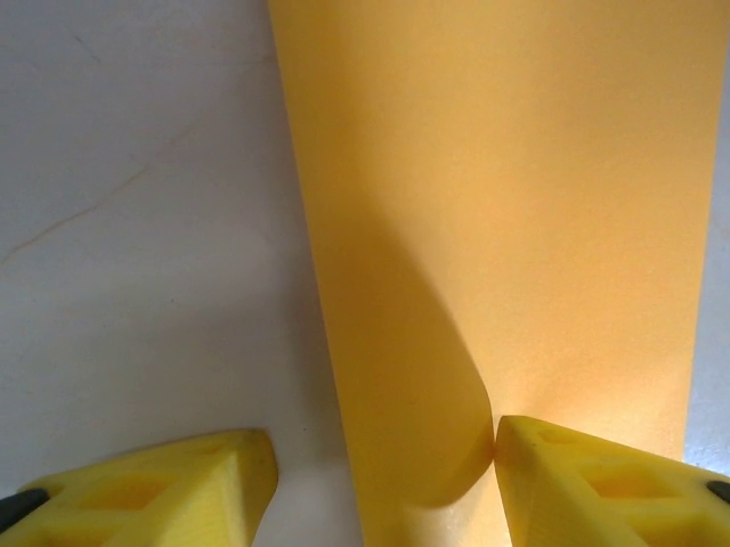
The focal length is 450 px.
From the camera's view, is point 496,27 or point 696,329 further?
point 696,329

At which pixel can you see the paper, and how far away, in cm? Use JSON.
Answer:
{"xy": [513, 205], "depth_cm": 8.3}

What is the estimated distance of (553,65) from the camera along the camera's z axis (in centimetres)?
7.8

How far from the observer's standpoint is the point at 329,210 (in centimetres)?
7.5

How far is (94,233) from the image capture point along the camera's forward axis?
0.072m

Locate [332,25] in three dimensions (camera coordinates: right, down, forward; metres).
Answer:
(-0.005, -0.037, 0.068)

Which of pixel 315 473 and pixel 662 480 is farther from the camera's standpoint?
pixel 315 473

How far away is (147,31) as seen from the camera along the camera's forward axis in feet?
0.218

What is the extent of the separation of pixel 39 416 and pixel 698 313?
14.1cm

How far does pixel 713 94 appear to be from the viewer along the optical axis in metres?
0.089

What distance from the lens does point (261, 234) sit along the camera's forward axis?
78mm

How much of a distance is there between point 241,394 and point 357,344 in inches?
0.99

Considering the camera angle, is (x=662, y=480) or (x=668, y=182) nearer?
(x=662, y=480)

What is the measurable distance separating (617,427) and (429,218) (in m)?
0.074

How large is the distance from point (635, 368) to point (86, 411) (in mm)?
116

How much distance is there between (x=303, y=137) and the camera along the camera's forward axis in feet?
0.234

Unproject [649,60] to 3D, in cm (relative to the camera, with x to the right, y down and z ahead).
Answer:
(5.3, -4.0, 8.3)

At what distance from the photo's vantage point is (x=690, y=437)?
118 mm
